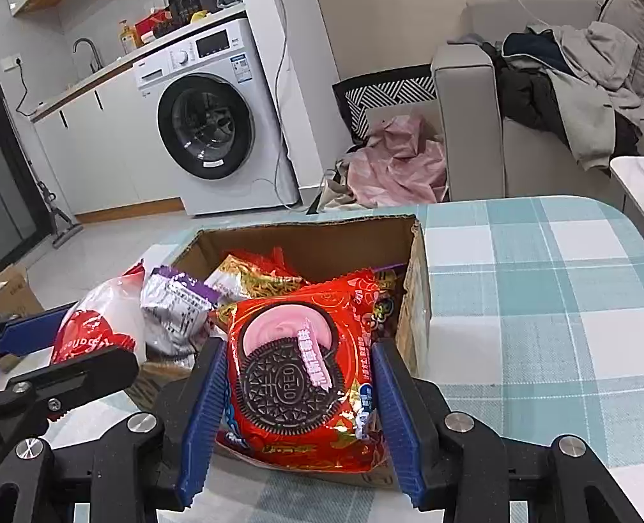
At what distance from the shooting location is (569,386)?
24.3 centimetres

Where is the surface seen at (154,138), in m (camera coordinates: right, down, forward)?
(-0.893, -0.658, 1.893)

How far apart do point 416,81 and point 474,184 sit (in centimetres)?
86.5

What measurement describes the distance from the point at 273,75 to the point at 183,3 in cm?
71.3

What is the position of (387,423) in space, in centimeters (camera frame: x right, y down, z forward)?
(1.7, 4.1, 9.3)

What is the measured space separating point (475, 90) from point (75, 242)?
2481 mm

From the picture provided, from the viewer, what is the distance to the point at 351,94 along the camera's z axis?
1935mm

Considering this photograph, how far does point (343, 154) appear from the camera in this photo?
197.1 centimetres

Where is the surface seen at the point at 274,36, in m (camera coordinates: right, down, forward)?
(-0.185, -0.925, 1.417)

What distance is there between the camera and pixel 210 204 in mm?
1966

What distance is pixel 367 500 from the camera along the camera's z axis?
0.719ft

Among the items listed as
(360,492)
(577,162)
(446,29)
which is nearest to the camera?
(360,492)

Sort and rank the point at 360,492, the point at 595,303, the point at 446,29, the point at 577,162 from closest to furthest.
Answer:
the point at 360,492 → the point at 595,303 → the point at 577,162 → the point at 446,29

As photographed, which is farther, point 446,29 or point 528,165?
point 446,29

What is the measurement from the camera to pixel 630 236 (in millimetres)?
350

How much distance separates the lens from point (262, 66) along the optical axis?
59.29 inches

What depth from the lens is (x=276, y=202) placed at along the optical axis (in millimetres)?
1854

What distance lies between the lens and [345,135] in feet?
6.655

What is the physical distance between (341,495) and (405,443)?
0.189m

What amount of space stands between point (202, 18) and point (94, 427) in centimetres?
168.3

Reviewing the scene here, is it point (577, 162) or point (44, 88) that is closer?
point (577, 162)

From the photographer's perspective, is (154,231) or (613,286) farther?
(154,231)

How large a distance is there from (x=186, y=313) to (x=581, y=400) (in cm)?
28.1
